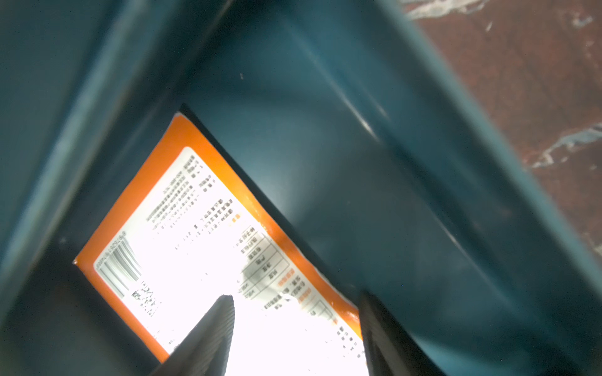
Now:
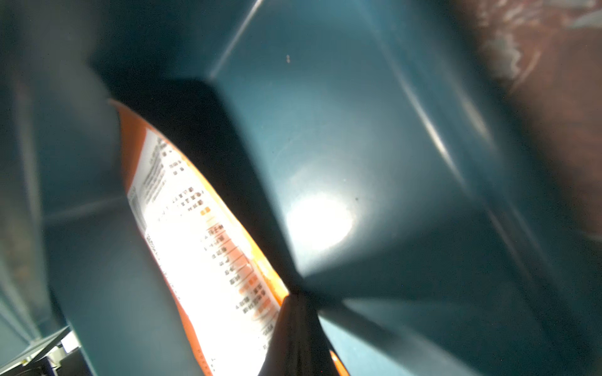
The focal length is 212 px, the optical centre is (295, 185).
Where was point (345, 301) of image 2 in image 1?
moved
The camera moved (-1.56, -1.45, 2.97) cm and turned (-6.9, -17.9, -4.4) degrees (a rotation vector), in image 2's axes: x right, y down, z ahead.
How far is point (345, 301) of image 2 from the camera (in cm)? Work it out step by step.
Match in image 1: it moved, so can't triangulate
Depth by eye ≈ 8.8 cm
